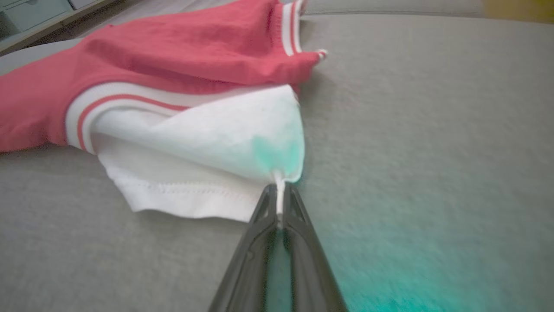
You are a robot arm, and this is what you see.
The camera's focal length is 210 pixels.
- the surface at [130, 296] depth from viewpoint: 0.080 m
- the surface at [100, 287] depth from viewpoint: 0.083 m
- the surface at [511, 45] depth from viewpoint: 0.157 m
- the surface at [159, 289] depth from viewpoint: 0.081 m
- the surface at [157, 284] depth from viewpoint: 0.082 m
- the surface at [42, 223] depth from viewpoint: 0.102 m
